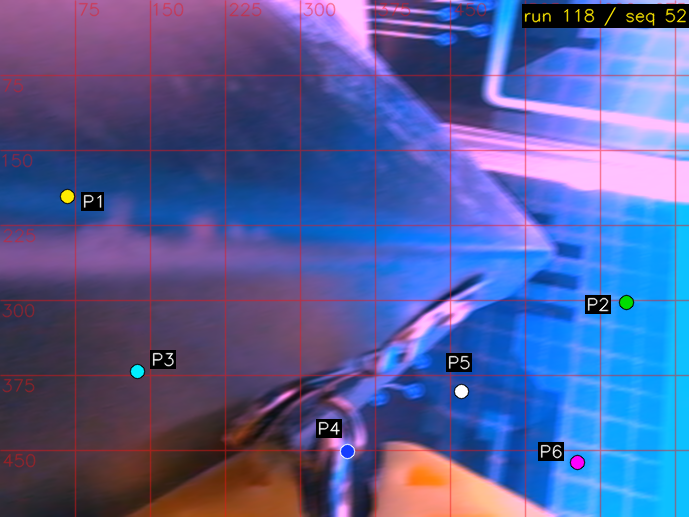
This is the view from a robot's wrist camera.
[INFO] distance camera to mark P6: 67.9 centimetres
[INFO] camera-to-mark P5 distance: 72.7 centimetres
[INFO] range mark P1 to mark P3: 2.0 centimetres
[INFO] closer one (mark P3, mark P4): Mark P3
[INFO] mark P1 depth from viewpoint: 4.0 centimetres
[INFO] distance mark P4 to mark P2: 76.0 centimetres
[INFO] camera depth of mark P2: 75.3 centimetres
